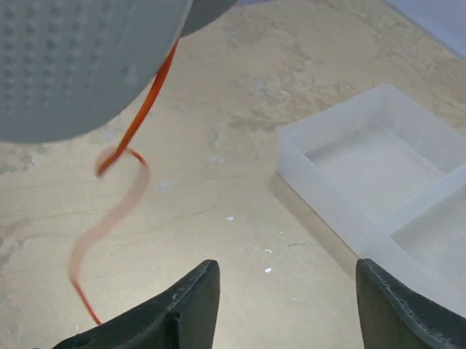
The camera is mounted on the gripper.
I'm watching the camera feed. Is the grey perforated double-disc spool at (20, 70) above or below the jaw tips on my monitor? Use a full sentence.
In the photo, the grey perforated double-disc spool at (20, 70) is above the jaw tips.
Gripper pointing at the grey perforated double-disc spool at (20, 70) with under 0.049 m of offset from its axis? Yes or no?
No.
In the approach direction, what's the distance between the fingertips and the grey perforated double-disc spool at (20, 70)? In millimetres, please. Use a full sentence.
The remaining forward travel before the fingers are even with the grey perforated double-disc spool at (20, 70) is 15 mm.
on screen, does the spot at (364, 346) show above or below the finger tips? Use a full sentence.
In the photo, the spot at (364, 346) is below the finger tips.
